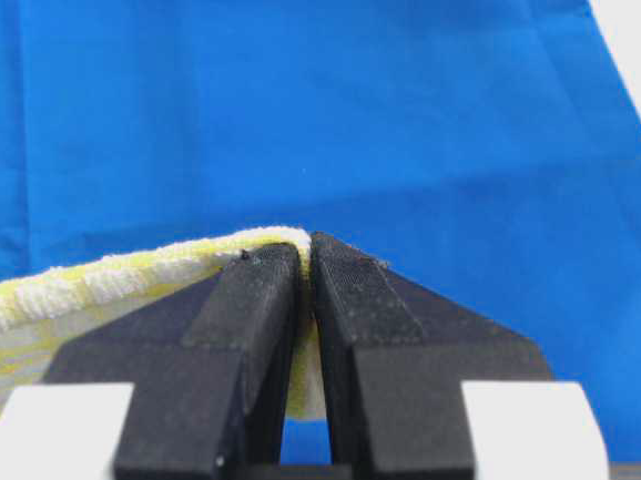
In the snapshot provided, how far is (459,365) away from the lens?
0.090 m

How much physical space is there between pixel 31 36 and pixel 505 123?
234 mm

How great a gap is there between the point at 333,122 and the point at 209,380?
0.247 m

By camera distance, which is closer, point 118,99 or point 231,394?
point 231,394

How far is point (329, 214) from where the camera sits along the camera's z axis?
0.996ft

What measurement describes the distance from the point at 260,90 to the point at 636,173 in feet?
0.584

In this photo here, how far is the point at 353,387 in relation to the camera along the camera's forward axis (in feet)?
0.312

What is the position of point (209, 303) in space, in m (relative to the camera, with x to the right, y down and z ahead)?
(-0.017, 0.010, 0.109)

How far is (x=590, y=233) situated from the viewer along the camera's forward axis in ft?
1.011

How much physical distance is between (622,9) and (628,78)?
50 millimetres

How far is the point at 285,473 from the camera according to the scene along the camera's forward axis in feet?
0.265

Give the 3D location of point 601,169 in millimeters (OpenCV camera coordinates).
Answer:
(128, -32, 323)

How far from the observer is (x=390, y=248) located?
0.300 m

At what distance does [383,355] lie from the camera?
0.300 feet

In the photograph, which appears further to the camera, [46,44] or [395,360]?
[46,44]

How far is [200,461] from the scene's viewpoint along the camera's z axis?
0.243 ft

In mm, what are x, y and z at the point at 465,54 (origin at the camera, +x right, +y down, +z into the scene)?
(72, -92, 349)

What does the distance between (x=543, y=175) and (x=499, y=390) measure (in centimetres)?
25.3

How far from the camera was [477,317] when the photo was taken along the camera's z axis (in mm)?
104

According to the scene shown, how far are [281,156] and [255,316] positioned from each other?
0.708ft

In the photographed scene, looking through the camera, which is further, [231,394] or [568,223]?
[568,223]
